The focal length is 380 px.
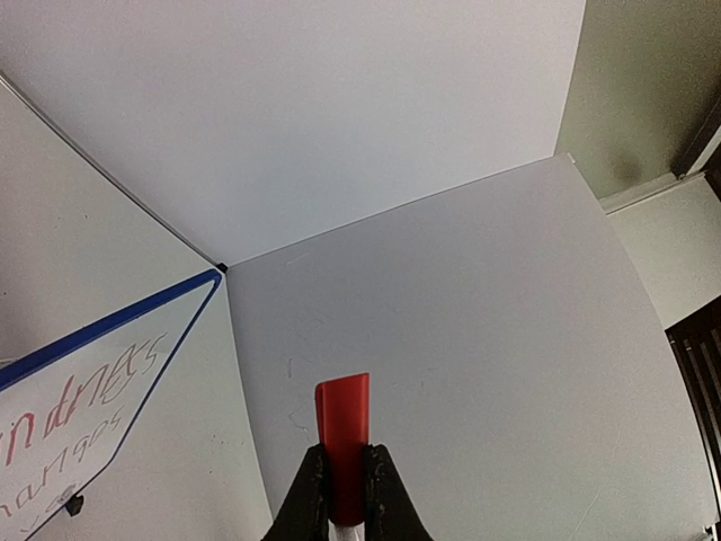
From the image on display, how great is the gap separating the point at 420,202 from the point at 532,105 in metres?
0.37

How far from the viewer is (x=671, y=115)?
99.8 cm

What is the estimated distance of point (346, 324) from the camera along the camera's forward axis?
2.847 feet

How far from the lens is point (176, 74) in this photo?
47.9 cm

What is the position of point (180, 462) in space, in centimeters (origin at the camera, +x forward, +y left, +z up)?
(49.9, 26.3, -30.7)

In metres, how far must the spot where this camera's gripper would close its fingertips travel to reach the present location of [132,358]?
0.16

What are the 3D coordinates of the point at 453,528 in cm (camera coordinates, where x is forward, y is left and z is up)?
(63.4, -20.8, -53.6)

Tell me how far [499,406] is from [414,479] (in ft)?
0.76

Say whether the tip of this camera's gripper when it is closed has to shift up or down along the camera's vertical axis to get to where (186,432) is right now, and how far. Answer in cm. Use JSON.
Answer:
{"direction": "down", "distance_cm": 22.3}

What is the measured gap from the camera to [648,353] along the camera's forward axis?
2.203ft

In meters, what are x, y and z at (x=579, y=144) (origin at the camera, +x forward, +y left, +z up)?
(1.071, -0.755, 0.393)

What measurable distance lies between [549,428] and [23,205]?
972mm

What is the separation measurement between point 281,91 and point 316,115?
0.282 feet

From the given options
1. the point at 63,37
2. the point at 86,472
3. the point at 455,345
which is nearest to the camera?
the point at 86,472

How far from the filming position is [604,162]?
1200 mm

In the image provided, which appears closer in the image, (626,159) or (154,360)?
(154,360)

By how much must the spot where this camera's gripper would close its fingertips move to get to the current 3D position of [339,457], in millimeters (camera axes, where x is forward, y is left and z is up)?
(-11, 3, 6)

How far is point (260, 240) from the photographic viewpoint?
92.9 centimetres

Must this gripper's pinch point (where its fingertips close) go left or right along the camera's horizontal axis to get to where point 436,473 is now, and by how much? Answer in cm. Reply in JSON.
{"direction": "right", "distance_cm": 17.5}

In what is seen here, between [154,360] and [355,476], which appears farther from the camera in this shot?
[154,360]

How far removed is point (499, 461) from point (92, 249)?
0.83m

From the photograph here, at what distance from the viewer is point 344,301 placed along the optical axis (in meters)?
0.89

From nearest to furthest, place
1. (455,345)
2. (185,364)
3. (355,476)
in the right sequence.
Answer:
(355,476) < (185,364) < (455,345)

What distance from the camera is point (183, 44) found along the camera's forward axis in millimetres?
440

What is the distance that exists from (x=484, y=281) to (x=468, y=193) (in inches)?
9.50

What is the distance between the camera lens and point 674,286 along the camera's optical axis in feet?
4.02

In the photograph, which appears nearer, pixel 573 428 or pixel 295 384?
pixel 573 428
